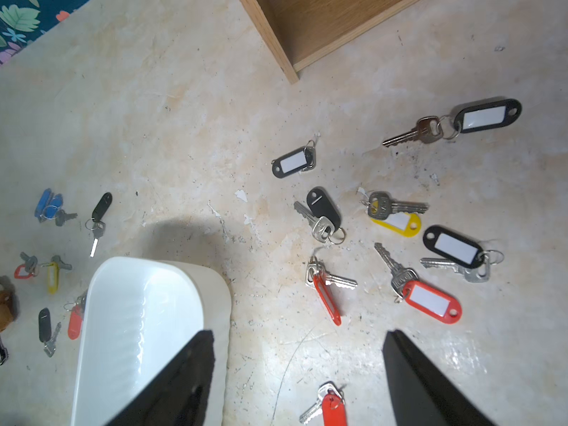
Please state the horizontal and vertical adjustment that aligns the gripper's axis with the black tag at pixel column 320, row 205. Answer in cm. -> right: 2.9 cm / down: 2.3 cm
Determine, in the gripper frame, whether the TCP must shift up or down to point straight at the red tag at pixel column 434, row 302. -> down
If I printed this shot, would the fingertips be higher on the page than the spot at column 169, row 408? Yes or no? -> yes
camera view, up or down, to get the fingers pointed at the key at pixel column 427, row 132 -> up
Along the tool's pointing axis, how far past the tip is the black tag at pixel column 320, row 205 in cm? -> roughly 16.7 cm
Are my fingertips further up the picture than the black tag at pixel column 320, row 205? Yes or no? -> no
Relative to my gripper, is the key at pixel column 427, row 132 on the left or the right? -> right
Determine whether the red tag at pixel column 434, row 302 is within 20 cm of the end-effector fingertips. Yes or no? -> yes
